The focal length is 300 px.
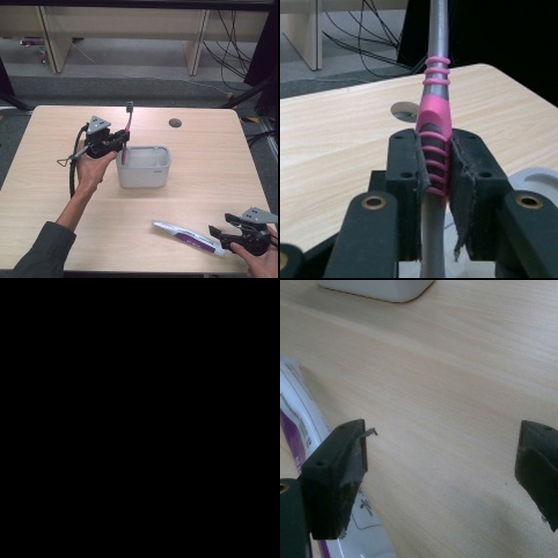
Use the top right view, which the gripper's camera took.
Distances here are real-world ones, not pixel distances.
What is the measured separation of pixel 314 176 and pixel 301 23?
1.558m

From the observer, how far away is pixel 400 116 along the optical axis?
417 mm

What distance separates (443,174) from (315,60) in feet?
5.479

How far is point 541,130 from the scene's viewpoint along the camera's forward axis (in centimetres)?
45.5

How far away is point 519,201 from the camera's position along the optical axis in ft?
0.236

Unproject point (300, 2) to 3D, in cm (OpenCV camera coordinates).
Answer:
(-56.1, -64.8, 139.6)

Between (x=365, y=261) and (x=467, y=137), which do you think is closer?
(x=365, y=261)

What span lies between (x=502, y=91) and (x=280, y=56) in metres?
1.556

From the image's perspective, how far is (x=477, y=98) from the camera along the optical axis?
49.1 centimetres

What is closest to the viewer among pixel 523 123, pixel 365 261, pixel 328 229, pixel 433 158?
pixel 365 261

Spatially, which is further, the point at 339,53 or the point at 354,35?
the point at 354,35

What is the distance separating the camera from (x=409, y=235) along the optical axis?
78 millimetres

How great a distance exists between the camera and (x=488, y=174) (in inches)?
3.14

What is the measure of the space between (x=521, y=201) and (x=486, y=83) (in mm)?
487

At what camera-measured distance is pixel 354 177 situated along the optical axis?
31.3 centimetres

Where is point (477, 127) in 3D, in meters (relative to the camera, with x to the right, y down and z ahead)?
(0.082, -0.016, 0.427)

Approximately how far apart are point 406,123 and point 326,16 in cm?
190.9

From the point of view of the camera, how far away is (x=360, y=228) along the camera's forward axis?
2.46 inches

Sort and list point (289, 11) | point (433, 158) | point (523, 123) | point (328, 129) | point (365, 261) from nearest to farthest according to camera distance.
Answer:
point (365, 261), point (433, 158), point (328, 129), point (523, 123), point (289, 11)

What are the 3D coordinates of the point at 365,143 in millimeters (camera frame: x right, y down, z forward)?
(-63, 5, 358)

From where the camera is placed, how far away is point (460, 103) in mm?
468

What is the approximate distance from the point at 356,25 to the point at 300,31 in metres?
0.494

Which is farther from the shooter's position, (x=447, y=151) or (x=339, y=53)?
(x=339, y=53)
